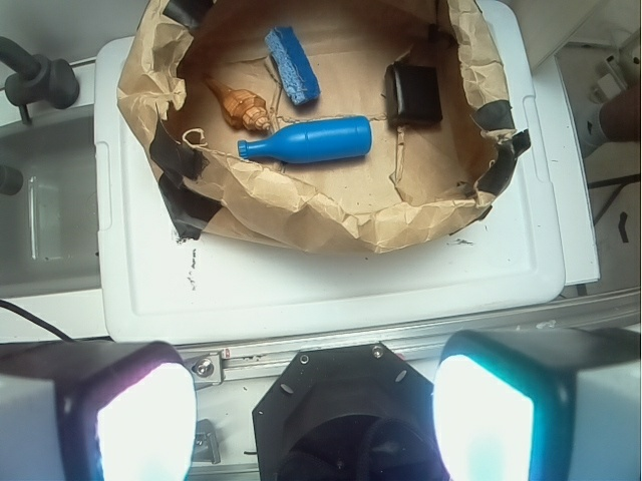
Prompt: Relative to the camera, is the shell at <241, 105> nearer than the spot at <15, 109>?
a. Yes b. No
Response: a.

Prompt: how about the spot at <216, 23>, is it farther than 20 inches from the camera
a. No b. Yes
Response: a.

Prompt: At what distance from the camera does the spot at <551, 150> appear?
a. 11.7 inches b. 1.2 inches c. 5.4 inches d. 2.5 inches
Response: a.

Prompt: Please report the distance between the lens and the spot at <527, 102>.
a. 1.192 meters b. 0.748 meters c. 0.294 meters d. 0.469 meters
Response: c.

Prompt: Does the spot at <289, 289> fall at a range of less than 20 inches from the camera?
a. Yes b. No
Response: a.

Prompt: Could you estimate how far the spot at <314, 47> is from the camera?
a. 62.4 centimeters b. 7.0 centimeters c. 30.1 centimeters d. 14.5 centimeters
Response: c.

